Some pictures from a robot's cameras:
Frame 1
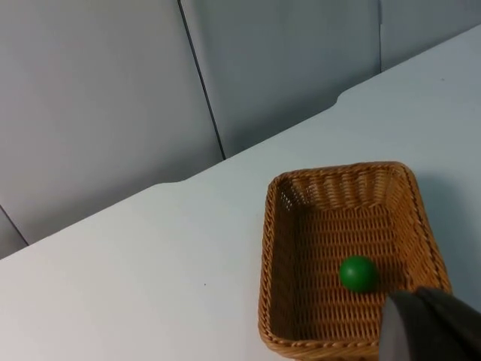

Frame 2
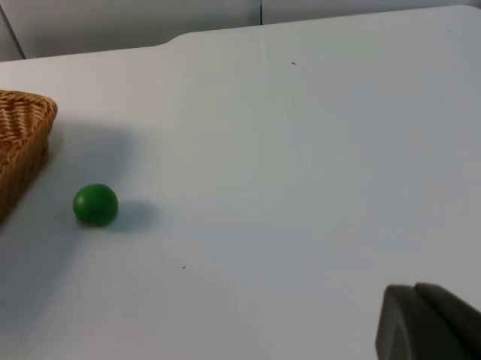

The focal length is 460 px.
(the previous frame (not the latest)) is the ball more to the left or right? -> right
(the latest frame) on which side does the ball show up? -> left
